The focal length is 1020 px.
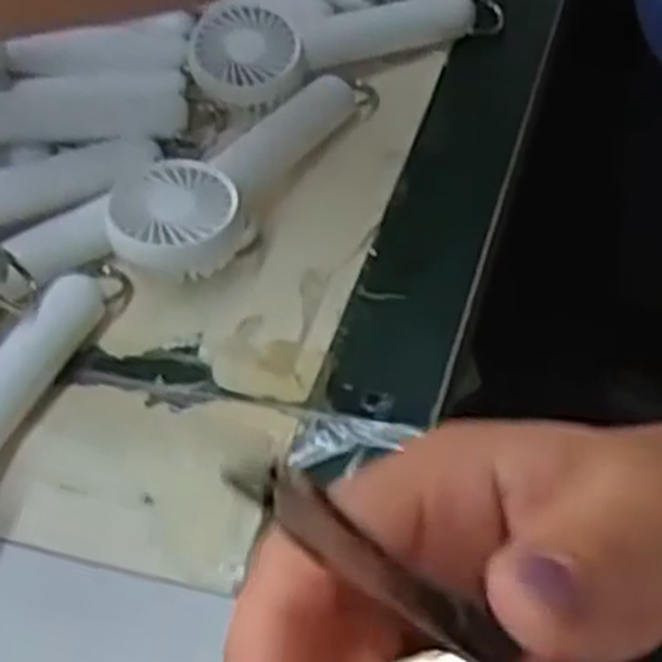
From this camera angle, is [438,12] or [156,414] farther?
[438,12]

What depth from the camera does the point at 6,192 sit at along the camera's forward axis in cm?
47.4

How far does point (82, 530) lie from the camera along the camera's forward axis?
15.81 inches

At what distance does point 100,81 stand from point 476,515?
39.1 cm

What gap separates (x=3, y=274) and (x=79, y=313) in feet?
0.121

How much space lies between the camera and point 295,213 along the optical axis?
1.595 ft

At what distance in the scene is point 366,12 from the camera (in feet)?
1.752

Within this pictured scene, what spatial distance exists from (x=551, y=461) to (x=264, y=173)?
305mm

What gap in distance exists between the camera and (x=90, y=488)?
1.351 feet

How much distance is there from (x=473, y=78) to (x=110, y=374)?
0.247 m

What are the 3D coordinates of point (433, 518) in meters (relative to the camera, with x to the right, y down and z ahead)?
(0.020, 0.037, 0.203)

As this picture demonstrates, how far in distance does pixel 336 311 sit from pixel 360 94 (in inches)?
5.45

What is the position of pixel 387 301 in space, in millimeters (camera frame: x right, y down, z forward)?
(25, -13, 447)

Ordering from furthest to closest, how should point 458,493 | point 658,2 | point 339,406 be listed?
point 658,2 → point 339,406 → point 458,493

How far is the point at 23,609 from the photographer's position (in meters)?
0.390

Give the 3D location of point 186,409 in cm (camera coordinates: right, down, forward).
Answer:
(-5.9, 3.3, 42.7)

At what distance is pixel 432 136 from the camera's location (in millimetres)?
523

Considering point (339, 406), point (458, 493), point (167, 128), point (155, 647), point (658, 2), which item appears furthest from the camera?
point (658, 2)

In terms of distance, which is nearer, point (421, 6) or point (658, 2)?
point (421, 6)

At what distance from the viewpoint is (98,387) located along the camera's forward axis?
17.37 inches

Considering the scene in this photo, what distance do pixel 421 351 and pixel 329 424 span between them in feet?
0.171

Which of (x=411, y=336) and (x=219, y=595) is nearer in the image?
(x=219, y=595)

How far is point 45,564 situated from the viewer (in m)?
0.397
